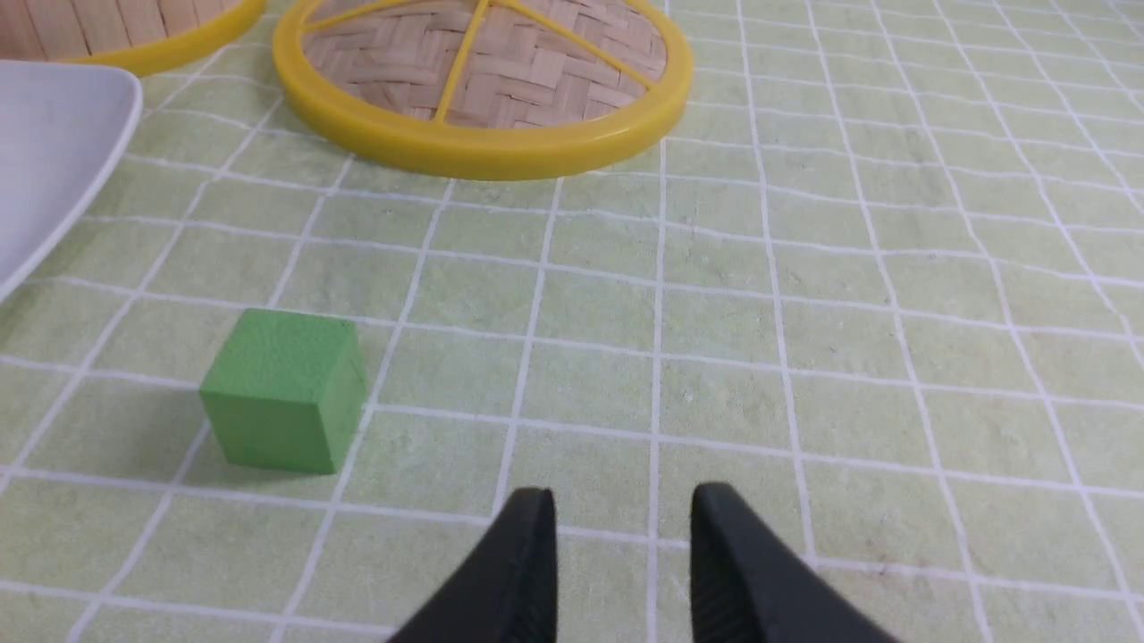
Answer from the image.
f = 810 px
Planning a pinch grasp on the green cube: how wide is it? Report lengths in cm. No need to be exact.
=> 5
